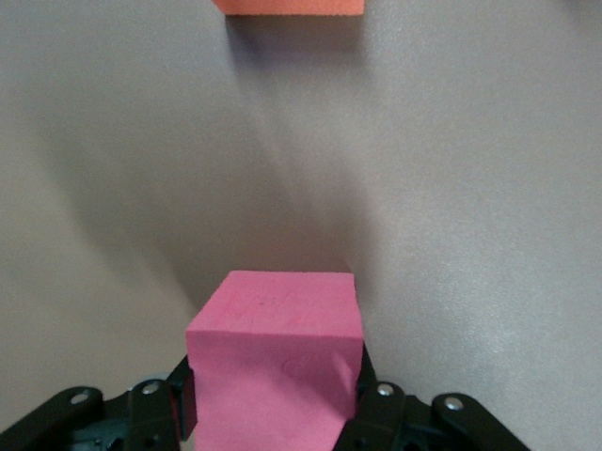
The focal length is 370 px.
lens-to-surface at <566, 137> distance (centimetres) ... 15
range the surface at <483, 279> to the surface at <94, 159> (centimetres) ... 19
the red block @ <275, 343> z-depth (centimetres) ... 12
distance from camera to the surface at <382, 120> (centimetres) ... 16
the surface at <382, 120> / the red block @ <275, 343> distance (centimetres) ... 10
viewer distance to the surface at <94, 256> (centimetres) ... 19
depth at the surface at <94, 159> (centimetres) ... 18
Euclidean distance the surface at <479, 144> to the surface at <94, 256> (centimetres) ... 19
